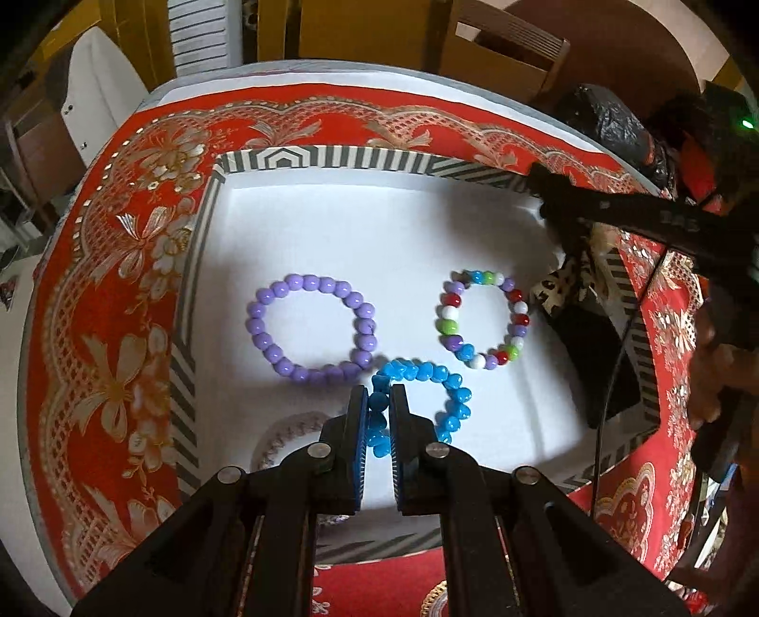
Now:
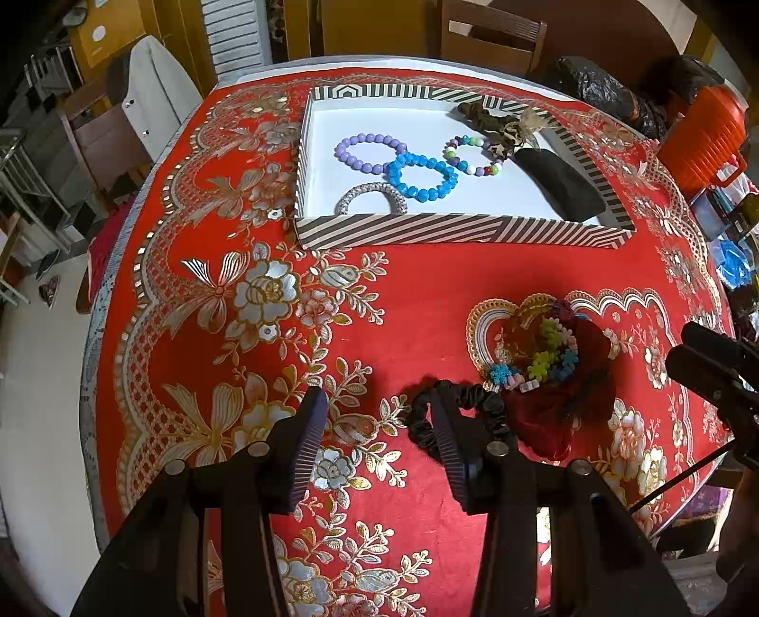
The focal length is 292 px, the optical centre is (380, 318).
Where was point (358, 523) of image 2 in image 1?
out of view
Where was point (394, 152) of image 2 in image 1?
[353, 323]
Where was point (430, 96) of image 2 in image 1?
[429, 171]
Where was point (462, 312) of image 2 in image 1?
[420, 594]
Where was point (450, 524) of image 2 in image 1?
out of view
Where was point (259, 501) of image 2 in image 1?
on the gripper
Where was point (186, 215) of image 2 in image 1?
[70, 405]
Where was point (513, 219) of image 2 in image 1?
hidden
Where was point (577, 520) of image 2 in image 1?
on the gripper
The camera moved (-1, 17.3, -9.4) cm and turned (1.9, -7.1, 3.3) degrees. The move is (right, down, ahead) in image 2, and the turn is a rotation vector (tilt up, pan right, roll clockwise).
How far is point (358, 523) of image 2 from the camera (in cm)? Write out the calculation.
Match in image 1: out of view, so can't triangulate
Depth by eye ≈ 14.3 cm
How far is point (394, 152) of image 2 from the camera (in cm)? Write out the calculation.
Match in image 1: (353, 323)
Lens distortion: too large to triangulate
Depth by eye ≈ 25.9 cm
